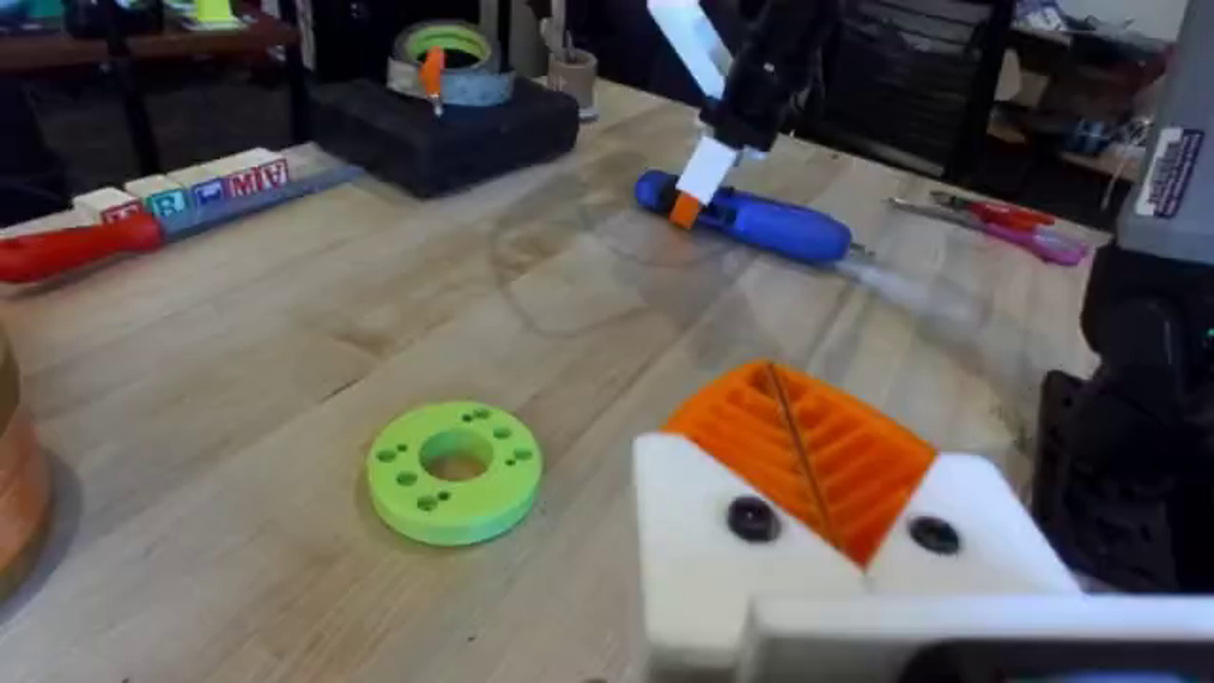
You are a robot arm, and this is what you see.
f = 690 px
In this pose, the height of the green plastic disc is two centimetres.
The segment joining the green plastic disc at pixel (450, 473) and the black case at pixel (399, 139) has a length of thirty-six centimetres.
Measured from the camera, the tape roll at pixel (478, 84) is sixty-seven centimetres away.
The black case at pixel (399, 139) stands six centimetres high.
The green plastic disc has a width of nine centimetres.
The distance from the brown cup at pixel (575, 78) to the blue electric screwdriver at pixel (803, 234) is thirty-eight centimetres.
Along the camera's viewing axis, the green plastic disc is thirty-seven centimetres out.
